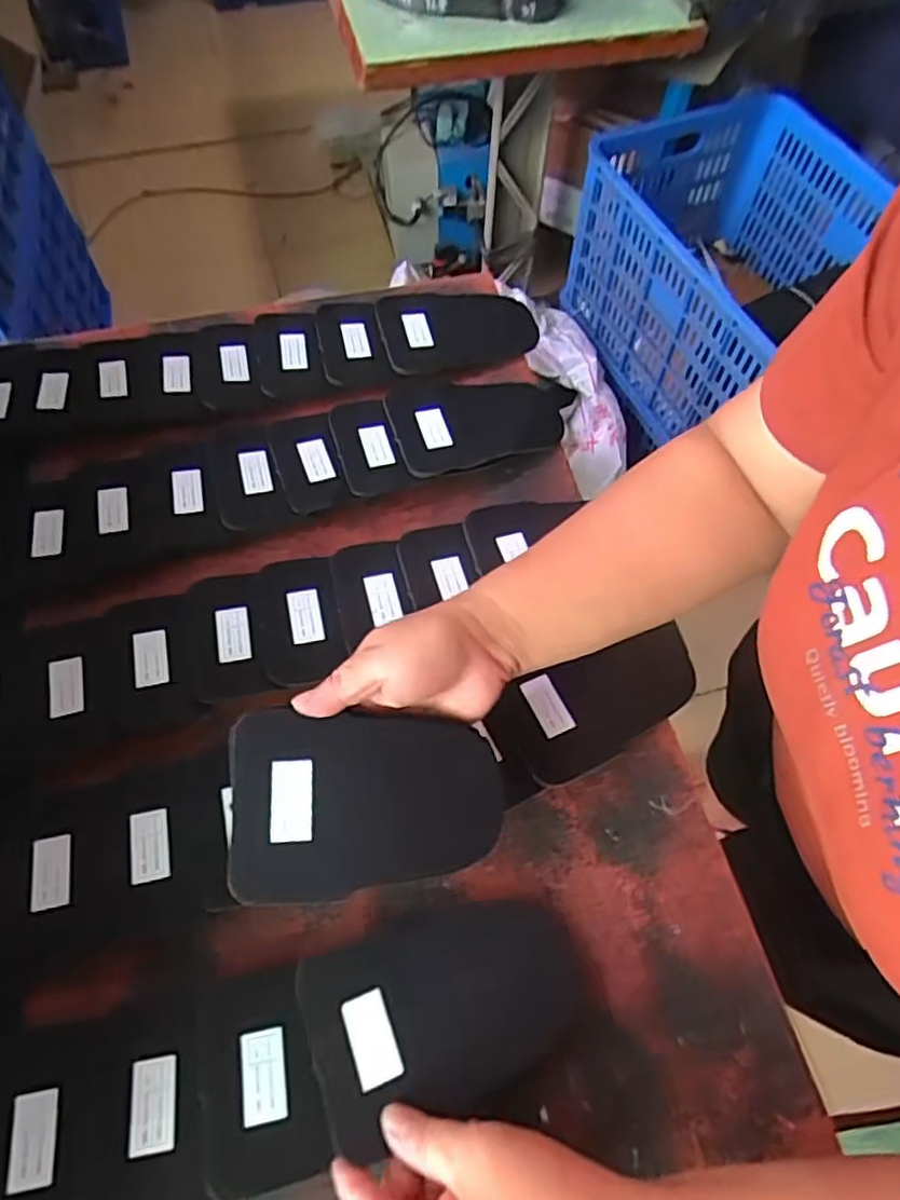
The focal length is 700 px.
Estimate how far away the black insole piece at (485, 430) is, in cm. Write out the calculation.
Edge pixels: (395, 438), (560, 405)
Physical span ≈ 14.1 cm
Apparent span = √((560 - 395)² + (438 - 405)²) = 168 px
Distance from the camera = focal length × physical span / apparent span = 700 × 14.1 / 168 = 58.8 cm
